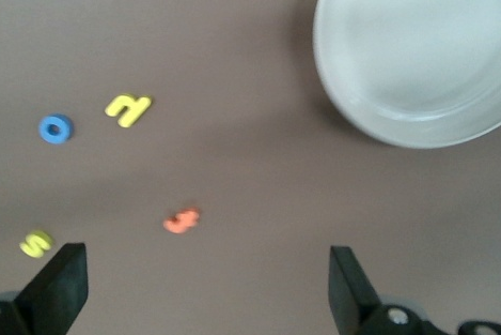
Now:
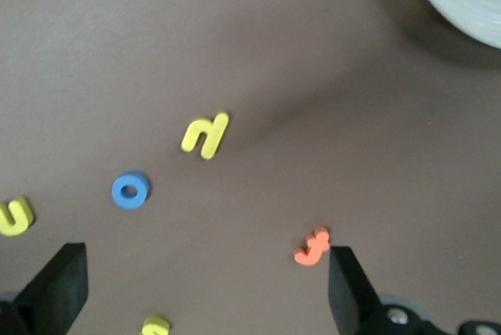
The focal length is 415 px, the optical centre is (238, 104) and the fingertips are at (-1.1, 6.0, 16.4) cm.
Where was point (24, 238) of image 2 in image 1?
out of view
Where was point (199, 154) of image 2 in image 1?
[118, 121]
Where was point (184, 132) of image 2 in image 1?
[111, 100]
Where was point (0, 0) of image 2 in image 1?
out of view
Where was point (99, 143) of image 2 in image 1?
[43, 85]
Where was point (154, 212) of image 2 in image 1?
[68, 152]
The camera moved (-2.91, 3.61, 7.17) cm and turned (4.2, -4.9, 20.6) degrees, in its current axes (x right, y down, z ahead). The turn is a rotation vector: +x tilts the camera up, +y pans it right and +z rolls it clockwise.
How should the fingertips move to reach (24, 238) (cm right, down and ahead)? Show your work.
Match in image 1: out of view, so can't triangulate
Depth by eye ≈ 30.2 cm
Right of the camera ≈ -15.8 cm
Down from the camera ≈ 9.8 cm
From the fingertips = (right, down, depth) - fingertips = (-15.8, 9.8, 30.2) - (-1.1, 6.0, 16.4) = (-14.7, 3.8, 13.8) cm
Is that point where the fingertips would close? no
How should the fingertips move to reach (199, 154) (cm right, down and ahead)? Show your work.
Match in image 1: (118, 121)
Lens distortion: small
Corrected for the turn = (118, 121) rotated by (-4.2, 4.9, -20.6) degrees = (173, 185)
Parallax in y = 185 - 154 = 31 px
Pixels from centre = 185 - 104 = 81 px
Depth = (focal length * move down - pixels from centre * move ahead) / parallax = (415 * 3.61 - 81 * 7.17) / 31 = (1498.15 - 580.77) / 31 = 917.38 / 31 = 29.6 cm
Right of the camera = (x - centre x) * depth / focal length = (199 - 238) * 29.6 / 415 = -2.8 cm
Down from the camera = (y - centre y) * depth / focal length = (154 - 104) * 29.6 / 415 = 3.6 cm
From the fingertips = (right, down, depth) - fingertips = (-2.8, 3.6, 29.6) - (-1.1, 6.0, 16.4) = (-1.7, -2.4, 13.2) cm
Is that point where the fingertips would close? no
